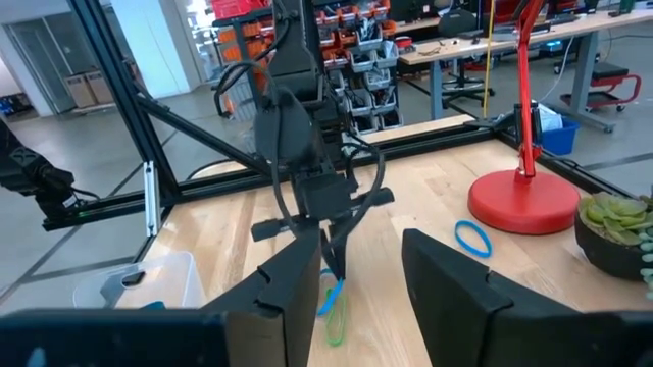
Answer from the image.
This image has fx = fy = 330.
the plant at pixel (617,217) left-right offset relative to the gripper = 0.287 metres right
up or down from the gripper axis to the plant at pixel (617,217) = down
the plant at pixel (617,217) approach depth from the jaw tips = 0.207 metres
